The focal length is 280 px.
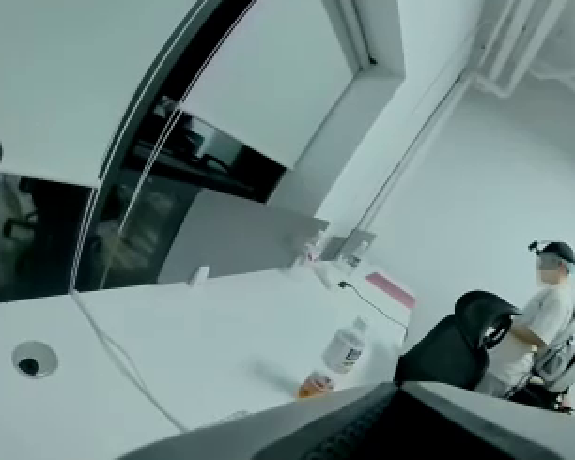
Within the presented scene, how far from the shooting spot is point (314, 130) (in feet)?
4.208

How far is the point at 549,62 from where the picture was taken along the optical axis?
1.617 metres

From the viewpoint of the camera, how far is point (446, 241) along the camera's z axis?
2.205m

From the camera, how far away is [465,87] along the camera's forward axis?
6.347ft

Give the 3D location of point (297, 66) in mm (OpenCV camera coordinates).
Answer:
(7, -562, 940)

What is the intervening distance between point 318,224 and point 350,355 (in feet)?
2.476

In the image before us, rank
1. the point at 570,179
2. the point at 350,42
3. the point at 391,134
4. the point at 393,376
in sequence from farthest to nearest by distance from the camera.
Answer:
the point at 570,179
the point at 391,134
the point at 350,42
the point at 393,376

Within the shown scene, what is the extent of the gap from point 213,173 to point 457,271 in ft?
6.894

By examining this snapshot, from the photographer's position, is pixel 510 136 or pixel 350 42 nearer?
pixel 350 42

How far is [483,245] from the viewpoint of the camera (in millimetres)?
2054

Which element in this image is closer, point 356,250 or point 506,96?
point 356,250

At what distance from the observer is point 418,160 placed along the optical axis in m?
2.264

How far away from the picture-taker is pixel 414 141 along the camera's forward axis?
6.903ft

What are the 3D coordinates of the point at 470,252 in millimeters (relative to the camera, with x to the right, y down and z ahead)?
(1565, 191, 2105)

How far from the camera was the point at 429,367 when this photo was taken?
0.707m

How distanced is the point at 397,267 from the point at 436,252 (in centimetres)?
38.6

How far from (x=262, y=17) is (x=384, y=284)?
5.479ft

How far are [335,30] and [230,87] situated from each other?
1.542 ft

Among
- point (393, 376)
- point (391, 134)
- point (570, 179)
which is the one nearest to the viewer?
point (393, 376)

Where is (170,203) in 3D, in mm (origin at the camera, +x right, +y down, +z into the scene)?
(-393, -87, 990)

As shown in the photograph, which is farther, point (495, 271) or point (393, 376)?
point (495, 271)

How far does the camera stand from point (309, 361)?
2.235 feet

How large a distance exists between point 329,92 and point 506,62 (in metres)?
1.804
